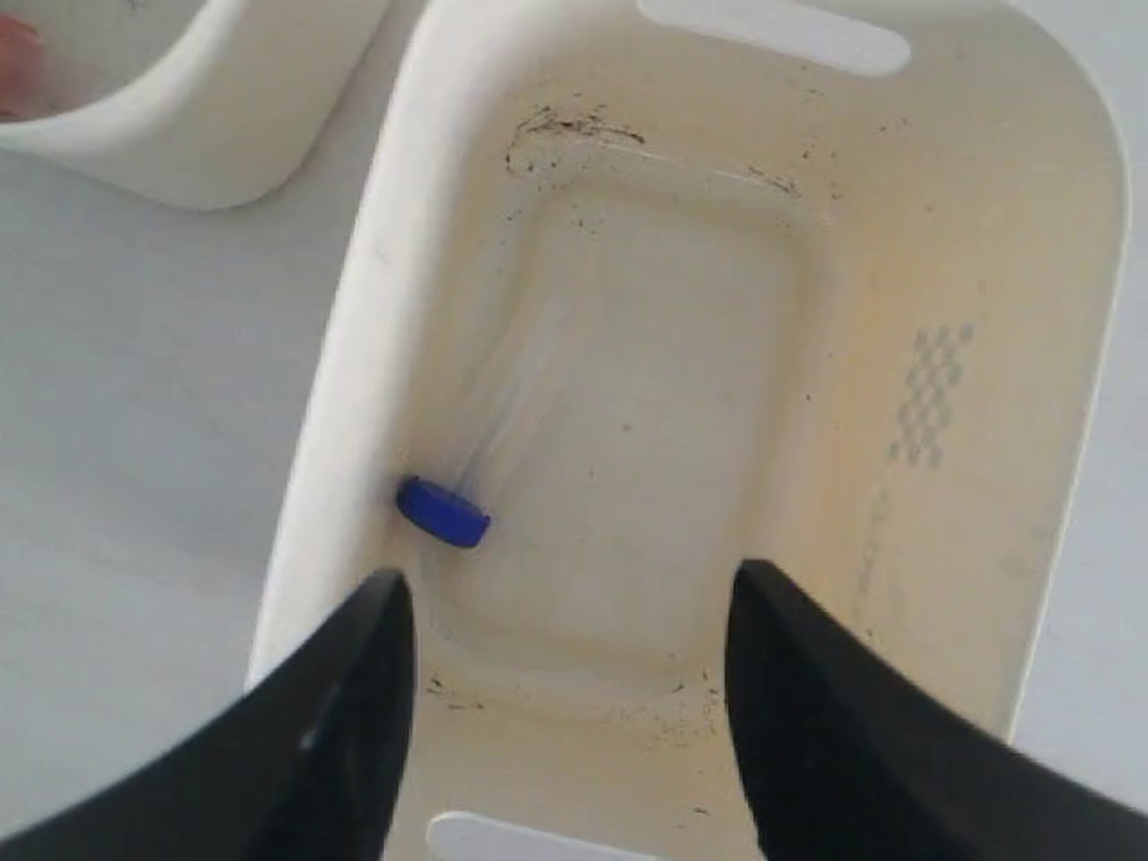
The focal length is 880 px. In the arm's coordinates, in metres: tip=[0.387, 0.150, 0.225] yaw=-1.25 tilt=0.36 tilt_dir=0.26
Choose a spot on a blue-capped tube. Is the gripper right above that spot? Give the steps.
Blue-capped tube: pixel (472, 458)
Where the gripper would land: (546, 476)
Error right in the image: about -0.028 m
Error up in the image: about 0.006 m
Image right, in the arm's axes = (cos(yaw), sin(yaw)) = (cos(-1.25), sin(-1.25)) = (0.315, -0.949)
Image up, in the arm's axes = (-sin(yaw), cos(yaw)) = (0.949, 0.315)
Move = error right * image right + error up * image up = -0.028 * (0.315, -0.949) + 0.006 * (0.949, 0.315) = (-0.003, 0.028) m
Goal = tip + move = (0.387, 0.150) + (-0.003, 0.028) = (0.384, 0.178) m
Distance to move = sqrt((-0.003)^2 + 0.028^2) = 0.028 m
Lined up (within 0.02 m)? 0.028 >= 0.02, so no
